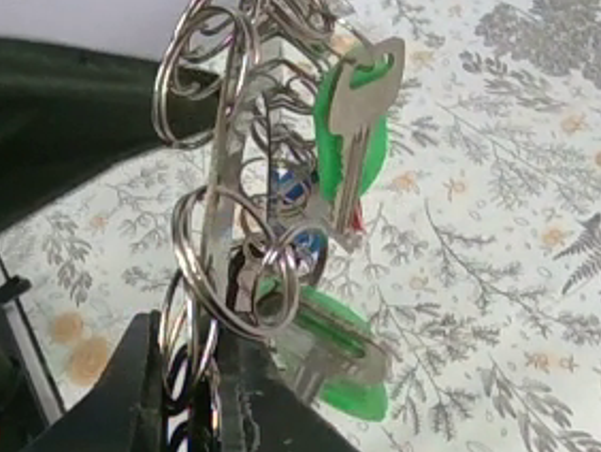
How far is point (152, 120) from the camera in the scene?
0.157 meters

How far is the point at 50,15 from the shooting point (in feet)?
2.517

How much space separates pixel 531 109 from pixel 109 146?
54.7cm

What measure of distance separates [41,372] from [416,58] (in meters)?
0.404

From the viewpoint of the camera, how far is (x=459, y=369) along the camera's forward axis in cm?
53.6

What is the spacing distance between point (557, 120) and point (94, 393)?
599 millimetres

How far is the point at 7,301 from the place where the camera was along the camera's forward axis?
62.0 centimetres

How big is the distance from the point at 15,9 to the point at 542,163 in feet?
1.564

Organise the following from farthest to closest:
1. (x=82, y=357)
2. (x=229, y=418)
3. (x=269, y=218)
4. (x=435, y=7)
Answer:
(x=435, y=7) > (x=82, y=357) > (x=269, y=218) > (x=229, y=418)

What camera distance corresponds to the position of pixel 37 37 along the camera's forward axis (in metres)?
0.771

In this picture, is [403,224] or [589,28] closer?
[403,224]

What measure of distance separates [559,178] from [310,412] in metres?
0.552

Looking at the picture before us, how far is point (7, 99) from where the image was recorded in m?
0.149

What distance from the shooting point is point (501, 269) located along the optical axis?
57.7 cm

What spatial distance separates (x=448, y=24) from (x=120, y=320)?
385mm

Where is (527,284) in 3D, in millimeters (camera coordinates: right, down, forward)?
(146, 38, 566)

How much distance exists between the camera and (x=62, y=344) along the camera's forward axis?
23.96 inches

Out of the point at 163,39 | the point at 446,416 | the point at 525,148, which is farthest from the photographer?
the point at 163,39

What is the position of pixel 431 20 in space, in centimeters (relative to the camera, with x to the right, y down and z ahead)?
(11.4, -18.2, 75.8)

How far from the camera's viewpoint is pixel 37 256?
0.671 meters

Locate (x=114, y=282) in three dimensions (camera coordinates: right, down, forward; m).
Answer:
(-0.145, 0.044, 0.636)

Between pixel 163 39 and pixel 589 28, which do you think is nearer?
pixel 589 28

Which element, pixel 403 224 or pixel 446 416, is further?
pixel 403 224
